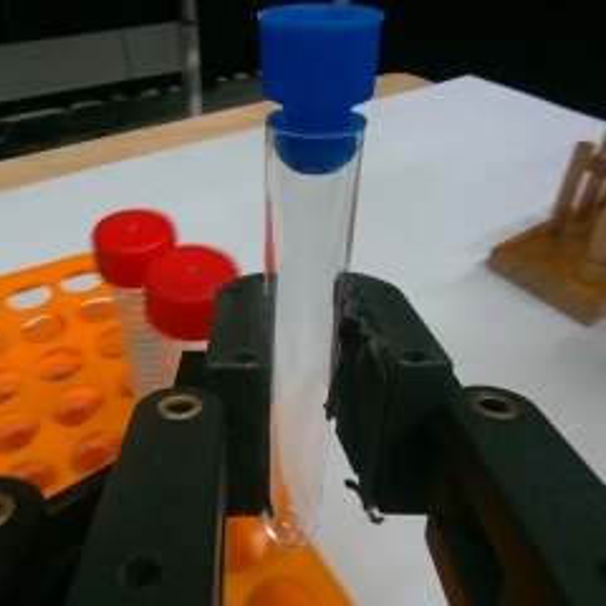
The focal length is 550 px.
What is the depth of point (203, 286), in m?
0.113
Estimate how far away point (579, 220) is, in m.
0.344
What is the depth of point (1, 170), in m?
0.460
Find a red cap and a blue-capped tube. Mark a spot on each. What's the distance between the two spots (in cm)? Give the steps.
Red cap: at (190, 271), depth ~ 11.6 cm
Blue-capped tube: at (316, 36), depth ~ 5.9 cm
Difference across the image ~ 3.0 cm
Depth difference = 11.6 - 5.9 = 5.7 cm
Distance = sqrt(difference across the image**2 + depth difference**2) = sqrt(3.0**2 + 5.7**2) = 6.4 cm
